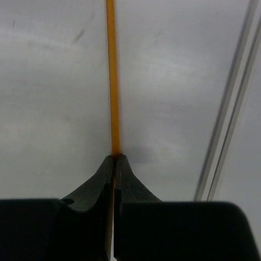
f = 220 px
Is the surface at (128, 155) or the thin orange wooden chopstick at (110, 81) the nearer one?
Should be the thin orange wooden chopstick at (110, 81).
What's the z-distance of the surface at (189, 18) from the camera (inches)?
About 4.7 inches.
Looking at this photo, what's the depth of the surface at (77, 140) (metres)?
The surface at (77, 140) sits about 0.142 metres away.
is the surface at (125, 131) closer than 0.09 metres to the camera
no
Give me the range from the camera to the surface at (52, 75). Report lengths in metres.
Maybe 0.126 metres.
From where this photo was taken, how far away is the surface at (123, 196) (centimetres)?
Estimated at 7.9 centimetres.
